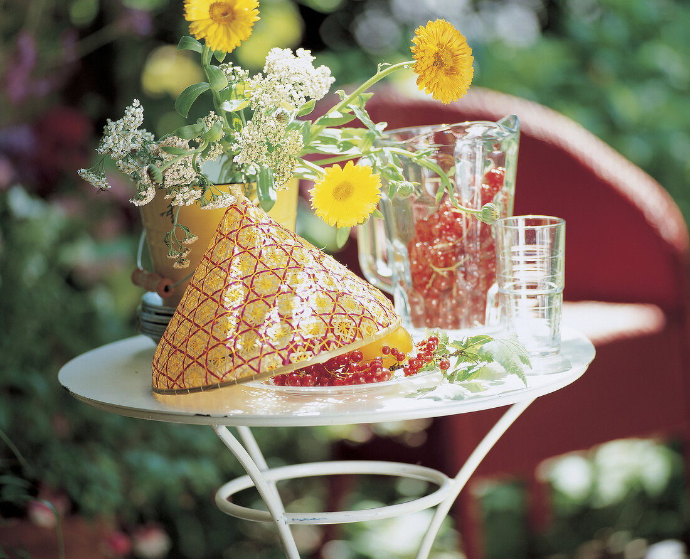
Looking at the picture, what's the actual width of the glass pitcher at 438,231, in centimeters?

14.6 cm

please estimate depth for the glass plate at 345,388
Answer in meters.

1.193 m

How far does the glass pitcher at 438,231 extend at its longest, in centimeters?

27.0 cm

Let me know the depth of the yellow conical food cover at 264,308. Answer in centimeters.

118.3 cm

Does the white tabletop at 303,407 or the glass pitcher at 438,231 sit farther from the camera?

the glass pitcher

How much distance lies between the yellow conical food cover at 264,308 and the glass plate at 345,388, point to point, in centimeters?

11.8 cm

